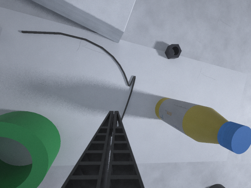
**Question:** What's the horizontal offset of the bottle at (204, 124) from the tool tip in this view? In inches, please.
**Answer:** It's 4.2 in right.

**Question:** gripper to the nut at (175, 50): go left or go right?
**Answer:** I'd say right.

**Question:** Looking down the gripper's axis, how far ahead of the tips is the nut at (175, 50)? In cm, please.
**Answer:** Approximately 14.9 cm.

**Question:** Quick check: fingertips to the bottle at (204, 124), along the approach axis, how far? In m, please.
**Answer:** Estimated 0.005 m.

